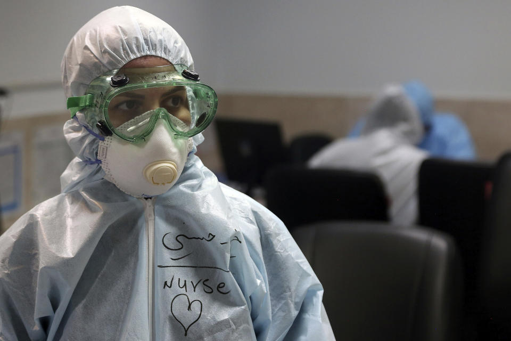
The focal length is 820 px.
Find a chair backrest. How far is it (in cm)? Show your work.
Position in the image: (456, 206)
Endpoints: (445, 159), (475, 291)
Size in pixels = sqrt((475 - 445)^2 + (291 - 159)^2) = 135 px
Physical size: about 37.8 cm
Distance = focal length * physical size / size in pixels = 820 * 37.8 / 135 = 229.6 cm
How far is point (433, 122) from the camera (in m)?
3.384
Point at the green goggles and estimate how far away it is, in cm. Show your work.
Position in the image: (147, 102)
Endpoints: (67, 104), (217, 100)
Size in pixels = sqrt((217 - 67)^2 + (104 - 100)^2) = 150 px
Physical size: about 19.8 cm
Distance = focal length * physical size / size in pixels = 820 * 19.8 / 150 = 108.2 cm
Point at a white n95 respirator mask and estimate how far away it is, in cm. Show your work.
Position in the image: (145, 161)
Endpoints: (102, 168), (191, 149)
Size in pixels = sqrt((191 - 102)^2 + (168 - 149)^2) = 91 px
Physical size: about 11.9 cm
Distance = focal length * physical size / size in pixels = 820 * 11.9 / 91 = 107.2 cm
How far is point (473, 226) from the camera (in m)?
2.295
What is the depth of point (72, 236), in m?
1.101
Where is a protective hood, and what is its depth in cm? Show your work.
Position in the image: (103, 57)
Endpoints: (62, 189), (140, 10)
Size in pixels = sqrt((140 - 62)^2 + (189 - 10)^2) = 195 px
Physical size: about 25.8 cm
Distance = focal length * physical size / size in pixels = 820 * 25.8 / 195 = 108.5 cm
